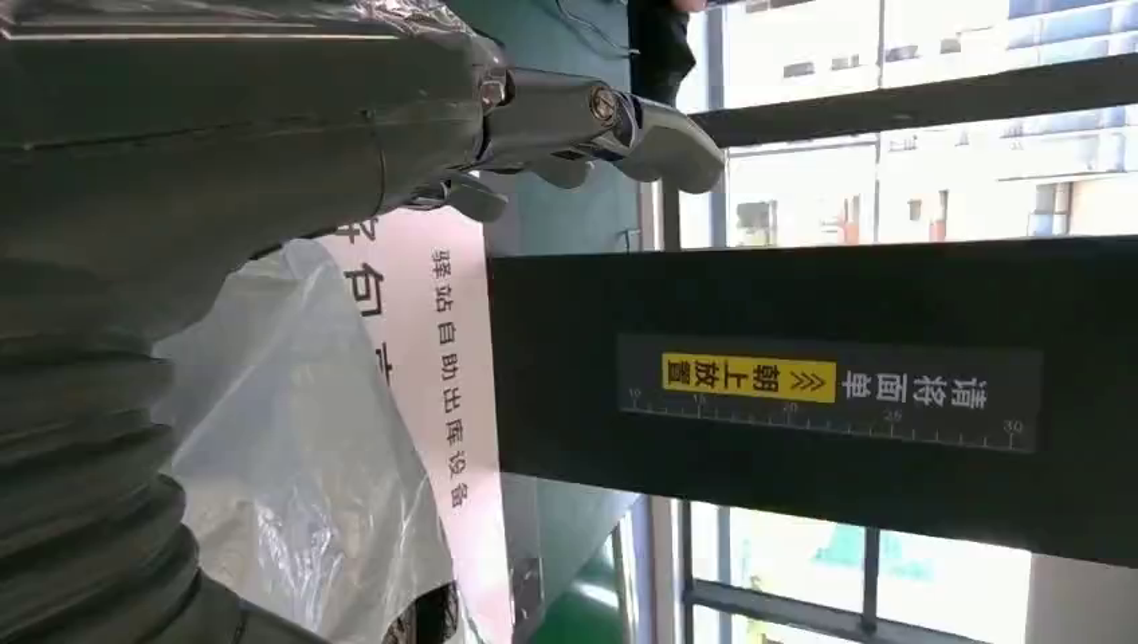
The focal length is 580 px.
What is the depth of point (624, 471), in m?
0.343
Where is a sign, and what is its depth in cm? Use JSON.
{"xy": [918, 395], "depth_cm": 26.4}
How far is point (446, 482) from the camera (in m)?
0.330
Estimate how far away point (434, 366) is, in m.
0.319
